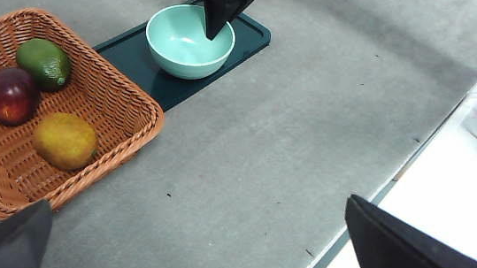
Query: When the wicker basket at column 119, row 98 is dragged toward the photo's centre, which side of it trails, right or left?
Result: left
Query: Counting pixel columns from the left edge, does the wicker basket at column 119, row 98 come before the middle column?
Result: yes
